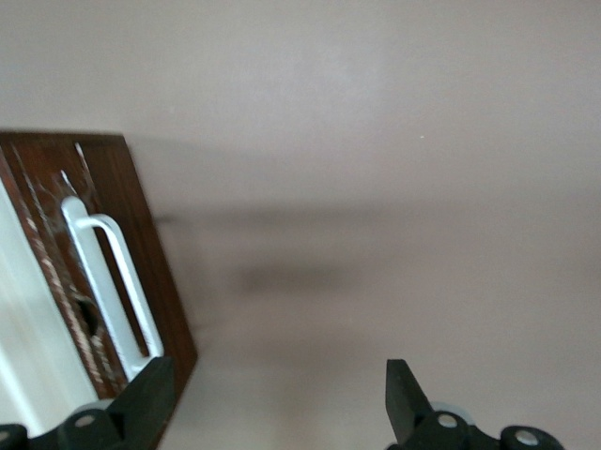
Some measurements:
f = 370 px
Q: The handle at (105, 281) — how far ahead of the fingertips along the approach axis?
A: 20.1 cm.
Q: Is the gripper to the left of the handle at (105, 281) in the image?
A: Nope.
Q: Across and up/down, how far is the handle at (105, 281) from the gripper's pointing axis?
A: 18.6 cm to the left; 3.3 cm down.
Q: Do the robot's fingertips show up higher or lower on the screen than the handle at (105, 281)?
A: Lower.
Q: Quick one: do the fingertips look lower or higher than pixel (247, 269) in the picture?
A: Lower.
